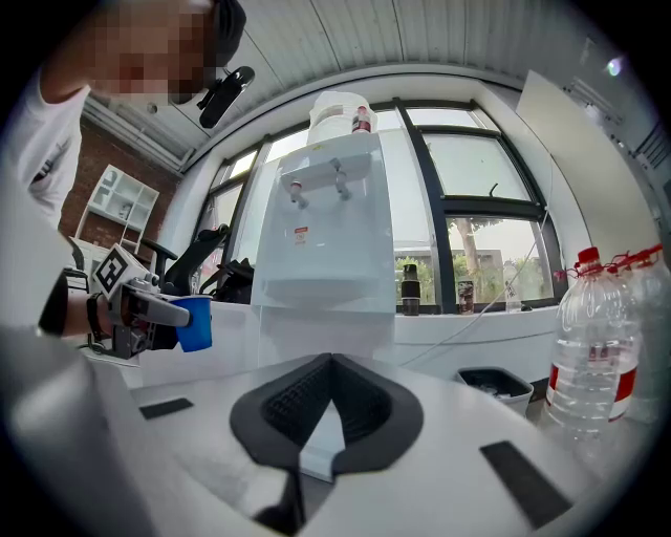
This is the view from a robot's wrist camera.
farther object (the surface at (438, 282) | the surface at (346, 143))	The surface at (438, 282)
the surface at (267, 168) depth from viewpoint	1554 millimetres
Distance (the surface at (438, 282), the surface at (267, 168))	1984 millimetres
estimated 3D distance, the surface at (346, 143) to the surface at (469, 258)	909 millimetres
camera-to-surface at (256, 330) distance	336 millimetres
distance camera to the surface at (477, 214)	784 millimetres
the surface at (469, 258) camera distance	775 millimetres
